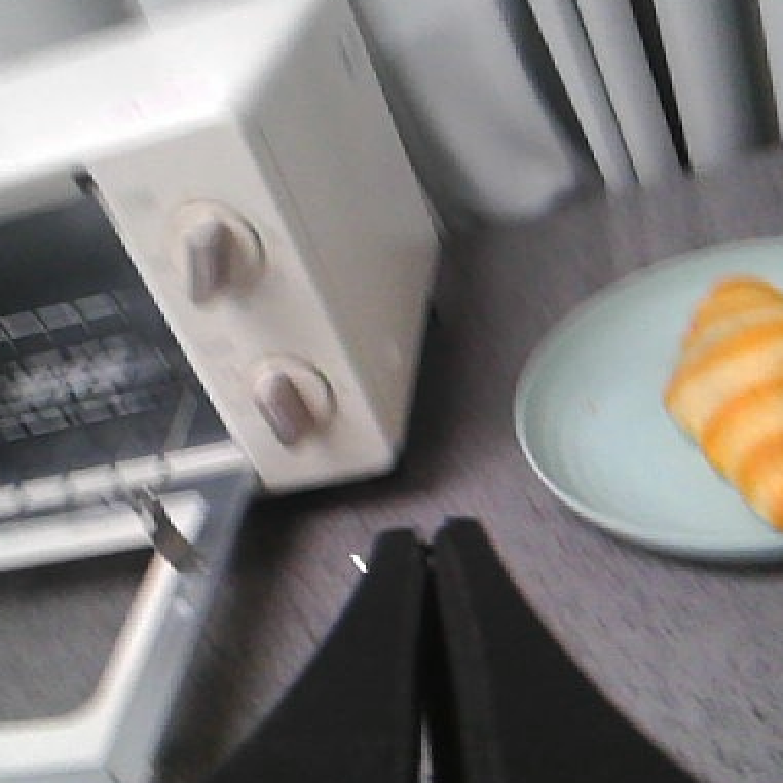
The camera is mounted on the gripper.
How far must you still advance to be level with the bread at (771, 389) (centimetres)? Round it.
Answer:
25 centimetres
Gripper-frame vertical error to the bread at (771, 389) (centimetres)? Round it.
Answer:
Down: 8 centimetres
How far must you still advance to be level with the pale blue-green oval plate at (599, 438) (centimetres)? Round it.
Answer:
30 centimetres
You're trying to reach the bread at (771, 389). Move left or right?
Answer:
Right
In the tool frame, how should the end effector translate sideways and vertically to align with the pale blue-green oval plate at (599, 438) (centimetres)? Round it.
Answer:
Right: 8 centimetres, down: 13 centimetres
